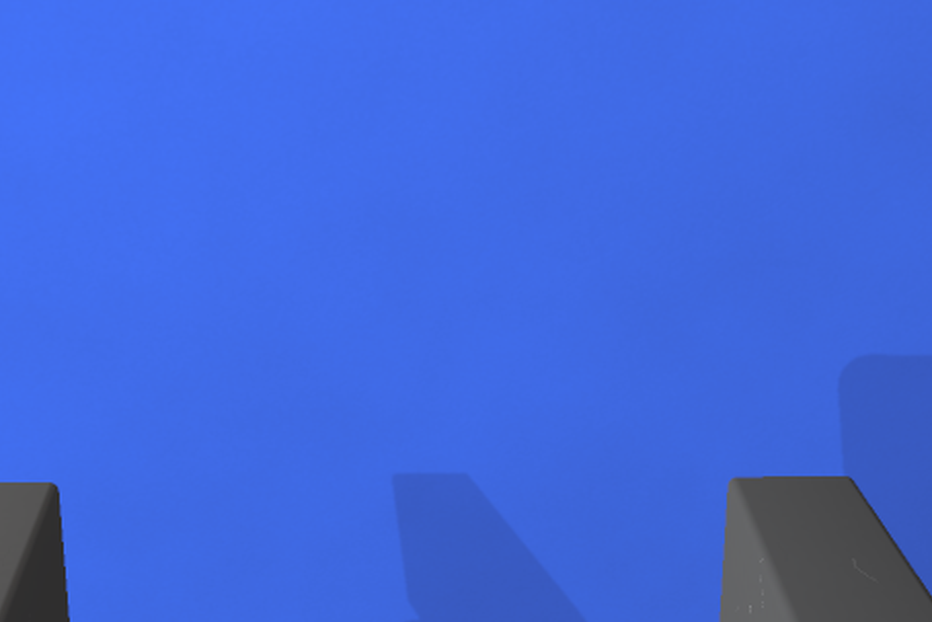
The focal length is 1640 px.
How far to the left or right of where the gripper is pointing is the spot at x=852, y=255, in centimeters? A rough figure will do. Probably 7cm right.
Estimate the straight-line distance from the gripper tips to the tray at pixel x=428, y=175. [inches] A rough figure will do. 4in, roughly.
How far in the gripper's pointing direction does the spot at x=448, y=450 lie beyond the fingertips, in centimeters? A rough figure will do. 12cm along the approach axis.
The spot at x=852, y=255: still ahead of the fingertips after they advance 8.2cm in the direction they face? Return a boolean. true
